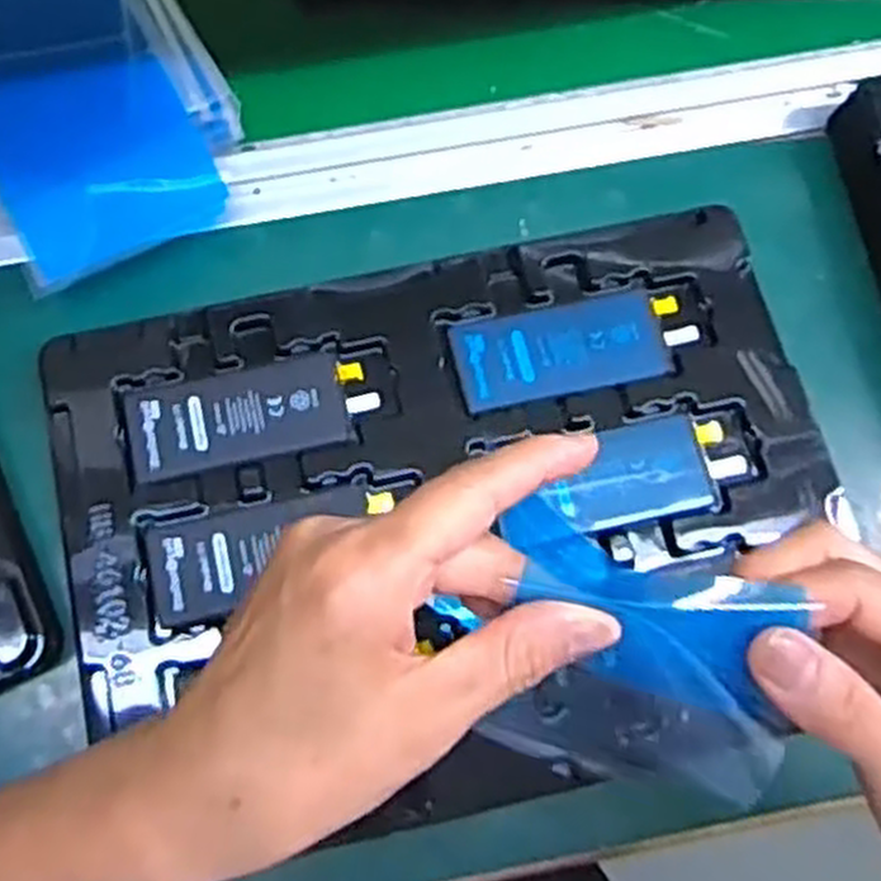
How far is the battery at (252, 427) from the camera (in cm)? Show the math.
Endpoints: (126, 442), (346, 397)
Physical size ≈ 10.2 cm
Apparent size = sqrt((346 - 126)^2 + (442 - 397)^2) = 225 px
Focal length ≈ 990 px
Distance from the camera = focal length * physical size / apparent size = 990 * 10.2 / 225 = 44.9 cm
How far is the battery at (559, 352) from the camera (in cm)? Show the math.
Endpoints: (455, 370), (662, 330)
Physical size ≈ 9.8 cm
Apparent size = sqrt((662 - 455)^2 + (370 - 330)^2) = 211 px
Distance from the camera = focal length * physical size / apparent size = 990 * 9.8 / 211 = 46.0 cm
